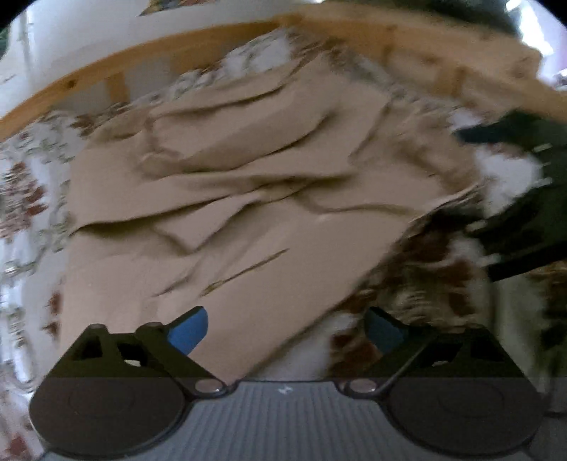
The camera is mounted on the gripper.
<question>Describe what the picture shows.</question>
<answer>A crumpled beige garment lies spread on floral-patterned fabric with a wooden rail behind it, while black gripper fingers show in the foreground and another dark robotic gripper reaches in from the right.</answer>
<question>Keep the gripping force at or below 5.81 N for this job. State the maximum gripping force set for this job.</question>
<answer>5.81 N</answer>
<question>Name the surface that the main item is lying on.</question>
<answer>A white cloth with a brown floral pattern</answer>
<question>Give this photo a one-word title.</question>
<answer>Laundry</answer>
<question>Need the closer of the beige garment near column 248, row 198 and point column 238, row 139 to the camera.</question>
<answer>The closer one is the beige garment near column 248, row 198.</answer>
